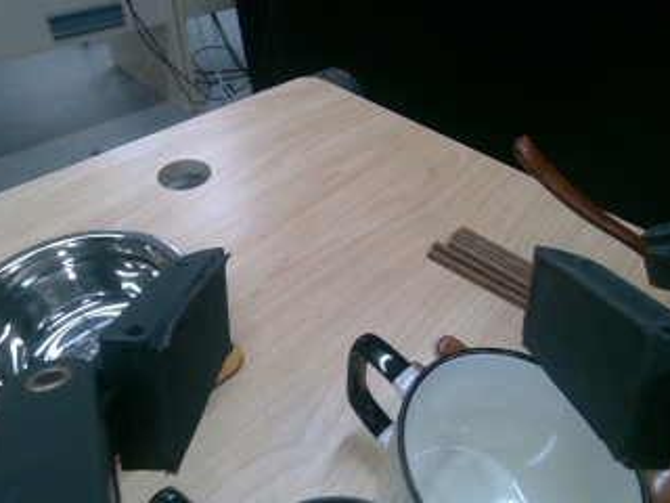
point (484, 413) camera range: 20.9 cm.
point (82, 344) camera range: 28.5 cm.
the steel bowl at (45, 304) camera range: 28.5 cm.
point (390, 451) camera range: 17.1 cm.
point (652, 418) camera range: 7.1 cm.
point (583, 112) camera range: 109.9 cm.
